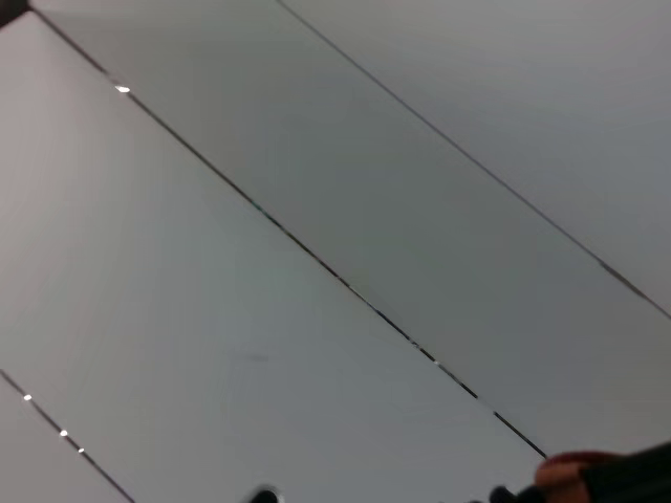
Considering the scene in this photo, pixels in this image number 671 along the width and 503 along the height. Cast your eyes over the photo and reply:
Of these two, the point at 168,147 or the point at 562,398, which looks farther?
the point at 168,147

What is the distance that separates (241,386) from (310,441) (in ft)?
0.40

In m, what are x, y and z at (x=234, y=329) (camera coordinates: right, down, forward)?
(-0.153, 0.109, 0.899)

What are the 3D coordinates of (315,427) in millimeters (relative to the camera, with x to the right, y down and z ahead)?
(-37, 237, 866)

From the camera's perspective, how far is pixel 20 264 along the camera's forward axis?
899mm

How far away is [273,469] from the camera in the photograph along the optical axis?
839mm

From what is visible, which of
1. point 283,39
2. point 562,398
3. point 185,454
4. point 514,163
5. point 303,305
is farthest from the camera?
point 303,305

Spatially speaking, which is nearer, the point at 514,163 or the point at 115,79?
the point at 514,163

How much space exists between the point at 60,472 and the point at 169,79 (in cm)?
54.0

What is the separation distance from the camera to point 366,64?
58.9 cm

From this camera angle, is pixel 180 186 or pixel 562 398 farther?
pixel 180 186

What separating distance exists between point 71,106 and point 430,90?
26.62 inches

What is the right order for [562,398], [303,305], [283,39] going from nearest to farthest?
[283,39], [562,398], [303,305]

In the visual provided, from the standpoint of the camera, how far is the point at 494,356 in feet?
2.60

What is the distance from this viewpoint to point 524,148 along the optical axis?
20.61 inches

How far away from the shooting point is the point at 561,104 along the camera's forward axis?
0.47m

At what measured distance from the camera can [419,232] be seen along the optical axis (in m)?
0.71

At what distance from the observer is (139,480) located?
2.673 ft

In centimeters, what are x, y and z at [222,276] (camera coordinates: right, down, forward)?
(-17.5, 3.4, 92.6)

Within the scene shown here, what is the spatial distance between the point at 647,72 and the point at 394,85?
23.0 cm

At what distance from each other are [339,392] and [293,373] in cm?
7.0

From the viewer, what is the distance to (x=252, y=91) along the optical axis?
0.76m

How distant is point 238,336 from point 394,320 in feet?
0.74
